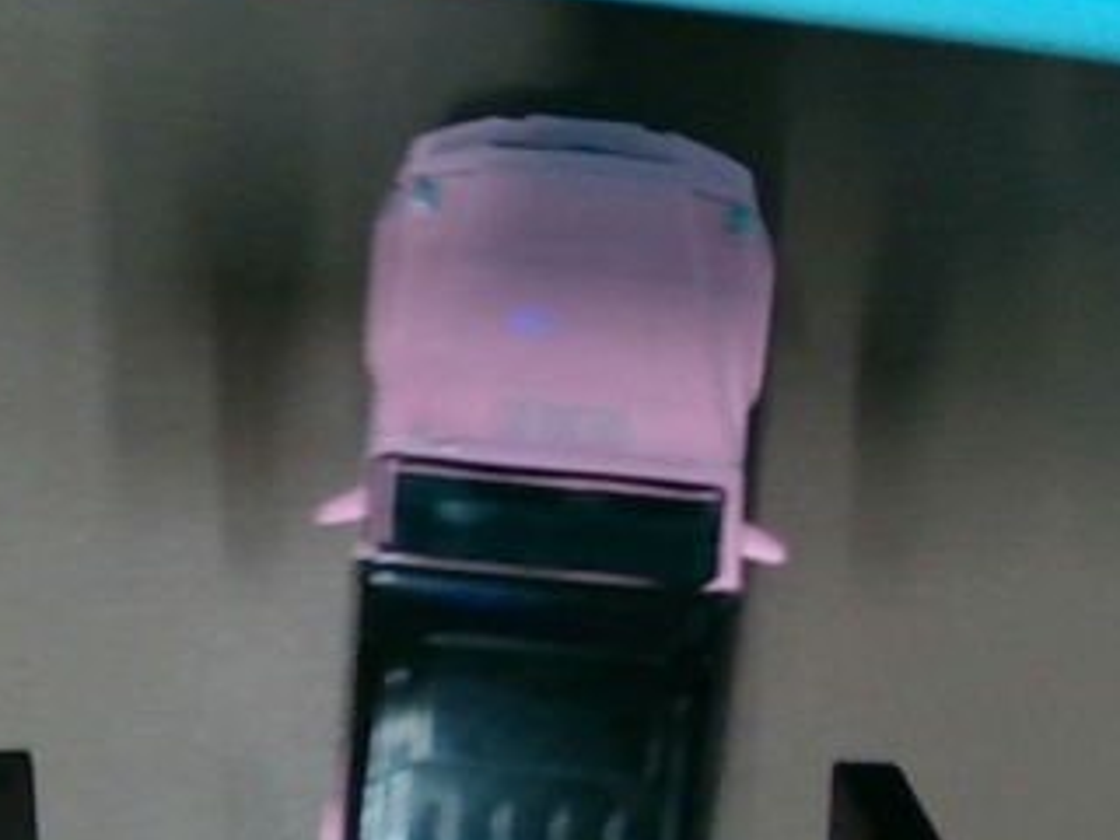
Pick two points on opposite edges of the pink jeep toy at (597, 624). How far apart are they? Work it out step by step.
Physical size ≈ 4.5 cm
Opposite edges: (358, 624), (729, 624)
Size in pixels = 729 - 358 = 371 px
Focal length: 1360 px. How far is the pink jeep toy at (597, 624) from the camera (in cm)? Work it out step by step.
Depth = focal length * physical size / size in pixels = 1360 * 4.5 / 371 = 16.5 cm
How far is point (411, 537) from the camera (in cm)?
16.4
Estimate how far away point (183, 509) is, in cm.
19.4
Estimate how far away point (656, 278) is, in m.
0.17
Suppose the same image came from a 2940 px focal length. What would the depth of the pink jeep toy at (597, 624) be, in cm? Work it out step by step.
Depth = focal length * physical size / size in pixels = 2940 * 4.5 / 371 = 35.7 cm
